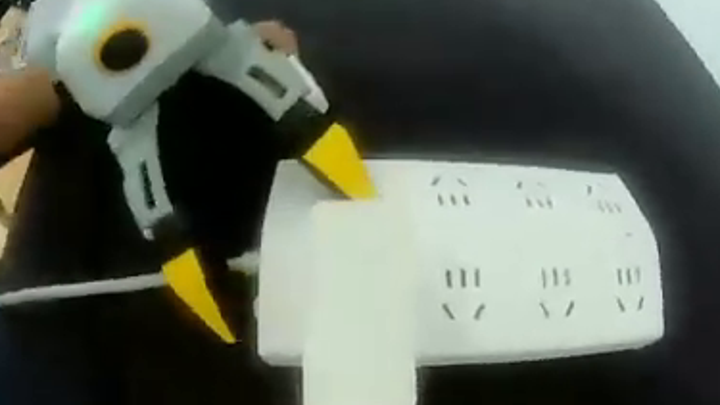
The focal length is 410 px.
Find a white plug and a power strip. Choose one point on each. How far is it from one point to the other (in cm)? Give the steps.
White plug: at (356, 311), depth ≈ 11.7 cm
Power strip: at (532, 269), depth ≈ 17.1 cm
Difference across the image ≈ 7.9 cm
Depth difference = 17.1 − 11.7 = 5.4 cm
Straight-line distance = √(difference across the image² + depth difference²) = √(7.9² + 5.4²) = 9.6 cm
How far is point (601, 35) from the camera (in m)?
0.31
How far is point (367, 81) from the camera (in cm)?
25.8
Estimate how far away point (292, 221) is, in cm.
17.5
